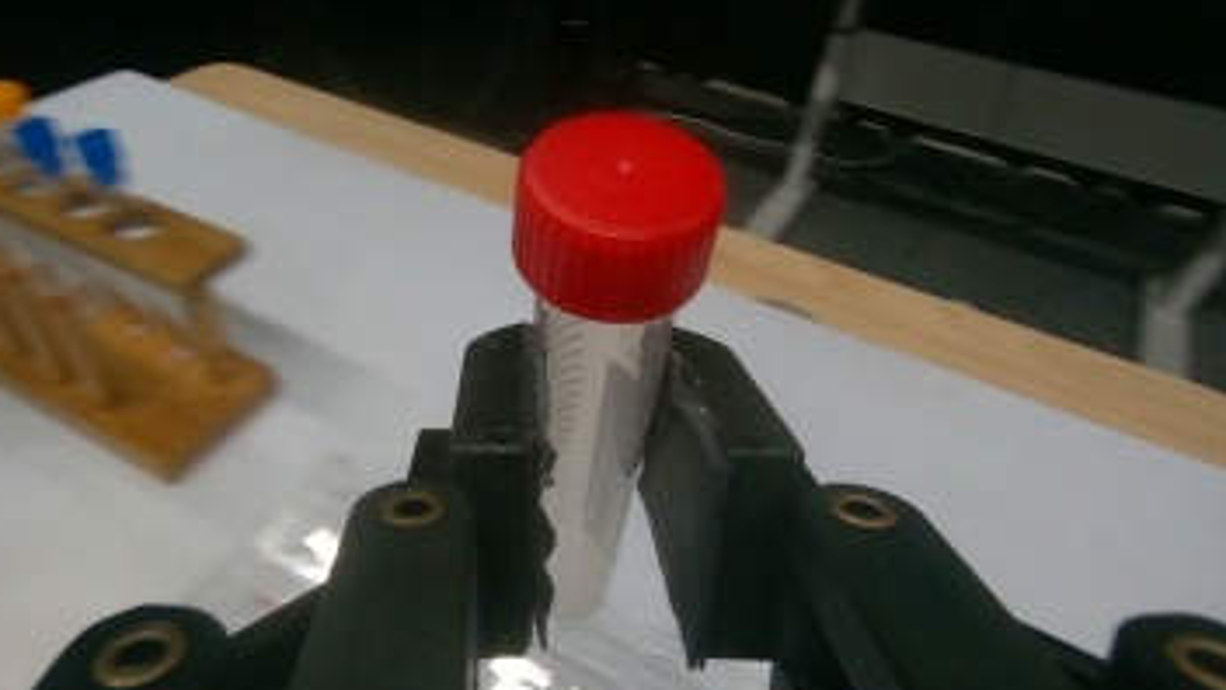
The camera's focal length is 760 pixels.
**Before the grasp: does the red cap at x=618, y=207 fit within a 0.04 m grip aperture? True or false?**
true

